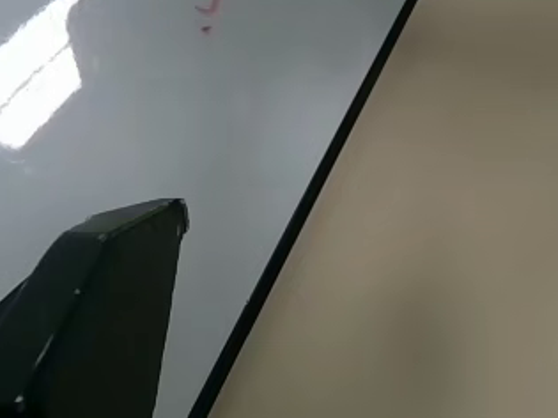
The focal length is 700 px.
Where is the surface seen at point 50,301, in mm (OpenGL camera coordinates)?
(-21, -9, -70)

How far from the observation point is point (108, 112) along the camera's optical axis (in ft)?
0.641

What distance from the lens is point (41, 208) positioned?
179 millimetres

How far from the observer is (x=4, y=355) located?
0.066 m

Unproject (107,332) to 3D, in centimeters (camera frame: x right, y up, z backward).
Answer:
(-1.8, -1.3, -7.6)

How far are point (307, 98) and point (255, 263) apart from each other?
6.1 cm

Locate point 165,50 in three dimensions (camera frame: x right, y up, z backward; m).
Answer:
(-0.033, 0.047, -0.210)

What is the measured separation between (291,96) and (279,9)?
32 millimetres

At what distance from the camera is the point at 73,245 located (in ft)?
0.255

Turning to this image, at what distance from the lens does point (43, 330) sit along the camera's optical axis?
0.067 m

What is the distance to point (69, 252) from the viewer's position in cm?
7.6

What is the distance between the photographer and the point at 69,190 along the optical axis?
18.4cm

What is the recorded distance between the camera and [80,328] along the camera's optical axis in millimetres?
70

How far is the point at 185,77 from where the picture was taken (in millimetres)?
210
